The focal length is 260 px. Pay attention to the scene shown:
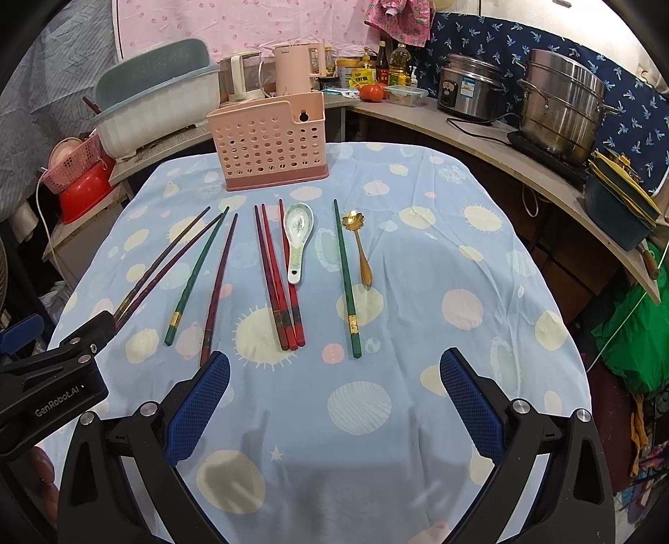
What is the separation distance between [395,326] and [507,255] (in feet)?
0.632

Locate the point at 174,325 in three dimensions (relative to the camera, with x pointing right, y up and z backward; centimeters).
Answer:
(-16.9, -4.6, -23.1)

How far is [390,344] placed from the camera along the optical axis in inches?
8.77

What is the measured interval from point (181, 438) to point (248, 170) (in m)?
0.421

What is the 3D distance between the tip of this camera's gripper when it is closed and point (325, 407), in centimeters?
8.5

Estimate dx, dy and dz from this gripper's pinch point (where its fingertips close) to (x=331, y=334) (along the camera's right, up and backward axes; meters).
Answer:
(-0.006, -0.011, -0.103)

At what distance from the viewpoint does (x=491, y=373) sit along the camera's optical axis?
0.632 feet

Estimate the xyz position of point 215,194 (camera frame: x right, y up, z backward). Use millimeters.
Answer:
(-216, 157, -412)

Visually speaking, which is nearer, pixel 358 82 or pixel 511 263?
pixel 511 263

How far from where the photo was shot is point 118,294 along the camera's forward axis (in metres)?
0.262

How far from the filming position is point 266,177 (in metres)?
0.406

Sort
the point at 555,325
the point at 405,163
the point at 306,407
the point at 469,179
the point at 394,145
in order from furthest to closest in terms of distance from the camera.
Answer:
the point at 394,145, the point at 405,163, the point at 469,179, the point at 555,325, the point at 306,407

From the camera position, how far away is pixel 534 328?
8.52 inches

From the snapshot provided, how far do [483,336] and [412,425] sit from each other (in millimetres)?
112

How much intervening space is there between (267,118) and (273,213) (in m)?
0.152

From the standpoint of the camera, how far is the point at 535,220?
539mm

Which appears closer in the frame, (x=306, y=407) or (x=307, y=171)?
(x=306, y=407)

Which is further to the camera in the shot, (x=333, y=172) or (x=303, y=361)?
(x=333, y=172)

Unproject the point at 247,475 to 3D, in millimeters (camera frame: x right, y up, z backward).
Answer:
(-66, -145, -146)

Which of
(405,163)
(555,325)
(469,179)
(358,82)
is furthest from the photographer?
(358,82)

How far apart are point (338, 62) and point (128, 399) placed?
128.2 cm

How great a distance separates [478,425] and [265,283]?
0.242m

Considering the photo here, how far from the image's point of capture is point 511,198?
57.6 cm

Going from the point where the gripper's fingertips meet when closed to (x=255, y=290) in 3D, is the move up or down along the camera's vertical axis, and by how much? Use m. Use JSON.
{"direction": "up", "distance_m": 0.028}

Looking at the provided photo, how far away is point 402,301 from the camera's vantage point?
0.252 metres

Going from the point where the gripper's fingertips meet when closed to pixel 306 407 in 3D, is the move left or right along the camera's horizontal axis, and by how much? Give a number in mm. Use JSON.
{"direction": "left", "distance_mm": 24}

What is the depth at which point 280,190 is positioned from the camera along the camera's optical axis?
396 mm
